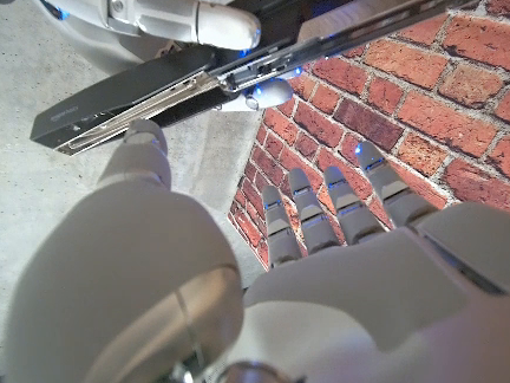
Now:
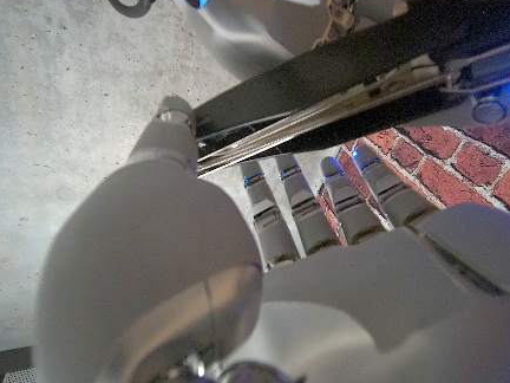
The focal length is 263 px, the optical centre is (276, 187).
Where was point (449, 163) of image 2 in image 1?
[336, 151]
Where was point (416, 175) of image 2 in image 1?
[314, 162]
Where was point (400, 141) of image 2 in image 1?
[301, 134]
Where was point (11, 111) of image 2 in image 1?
out of view
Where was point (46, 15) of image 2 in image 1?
out of view
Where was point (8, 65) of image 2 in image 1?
out of view
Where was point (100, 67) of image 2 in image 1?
out of view
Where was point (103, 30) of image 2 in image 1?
out of view
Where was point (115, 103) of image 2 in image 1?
out of view
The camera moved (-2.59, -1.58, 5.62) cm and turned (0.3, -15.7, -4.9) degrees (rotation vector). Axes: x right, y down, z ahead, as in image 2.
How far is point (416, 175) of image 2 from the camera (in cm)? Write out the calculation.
In image 1: (314, 162)
Lens distortion: small
Without the rotation = (314, 162) rotated by (-0.3, 15.7, 4.9) degrees = (395, 168)
Shift in x = 395 - 416 = -21 px
Pixels from centre = 395 - 276 = 119 px
Depth = (focal length × move right - pixels from centre × move ahead) / shift = (263 × (-2.59) - 119 × 5.62) / (-21) = (-681.17 - 668.78) / (-21) = -1349.95 / (-21) = 64.3 cm
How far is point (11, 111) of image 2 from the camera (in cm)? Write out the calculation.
In image 1: out of view, so can't triangulate
Depth by eye ≈ 60.4 cm
